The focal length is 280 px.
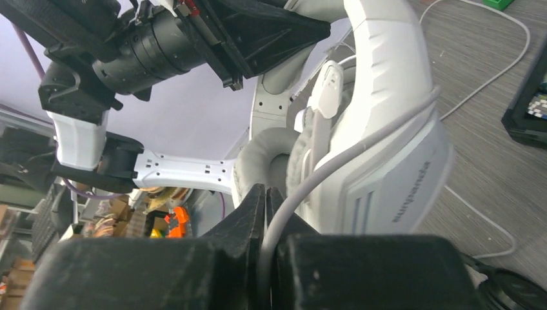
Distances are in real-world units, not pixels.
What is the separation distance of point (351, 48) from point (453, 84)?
25.9cm

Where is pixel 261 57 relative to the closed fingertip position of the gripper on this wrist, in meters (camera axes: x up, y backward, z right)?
(0.110, -0.105, -0.005)

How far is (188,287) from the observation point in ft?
0.112

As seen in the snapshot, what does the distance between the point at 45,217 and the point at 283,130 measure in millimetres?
758

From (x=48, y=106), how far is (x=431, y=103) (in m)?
0.345

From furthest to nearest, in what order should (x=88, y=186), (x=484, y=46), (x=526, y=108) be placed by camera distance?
(x=88, y=186), (x=484, y=46), (x=526, y=108)

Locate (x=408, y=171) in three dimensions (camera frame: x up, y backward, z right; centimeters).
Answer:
(-0.7, -14.4, 7.2)

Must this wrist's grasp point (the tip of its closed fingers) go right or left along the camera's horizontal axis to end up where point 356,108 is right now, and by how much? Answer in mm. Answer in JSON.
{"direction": "right", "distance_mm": 46}

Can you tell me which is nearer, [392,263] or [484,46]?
[392,263]

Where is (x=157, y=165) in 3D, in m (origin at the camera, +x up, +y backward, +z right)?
(-0.013, -0.494, -0.201)

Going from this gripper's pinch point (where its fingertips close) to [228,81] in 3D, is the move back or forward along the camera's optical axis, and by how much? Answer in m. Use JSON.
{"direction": "forward", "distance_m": 0.099}

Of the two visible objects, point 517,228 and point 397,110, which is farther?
point 517,228

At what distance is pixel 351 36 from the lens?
0.652 meters

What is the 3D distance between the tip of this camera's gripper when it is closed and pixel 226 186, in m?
0.362

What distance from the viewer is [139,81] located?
258 mm

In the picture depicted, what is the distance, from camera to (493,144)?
1.224 ft

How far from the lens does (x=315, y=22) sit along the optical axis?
23.6 centimetres

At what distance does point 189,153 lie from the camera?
0.844m

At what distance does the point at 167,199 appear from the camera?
3.105 ft

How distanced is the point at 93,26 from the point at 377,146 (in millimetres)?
232

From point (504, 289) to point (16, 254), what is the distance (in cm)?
440.9

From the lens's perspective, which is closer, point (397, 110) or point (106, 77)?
point (397, 110)

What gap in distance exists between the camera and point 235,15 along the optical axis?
0.212 m

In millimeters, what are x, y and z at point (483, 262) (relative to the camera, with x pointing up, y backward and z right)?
(-128, -341, 264)

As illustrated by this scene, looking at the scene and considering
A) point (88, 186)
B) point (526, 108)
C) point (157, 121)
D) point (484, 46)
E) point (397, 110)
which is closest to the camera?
point (397, 110)

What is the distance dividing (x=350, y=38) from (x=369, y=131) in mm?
596

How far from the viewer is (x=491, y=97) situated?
0.393 m
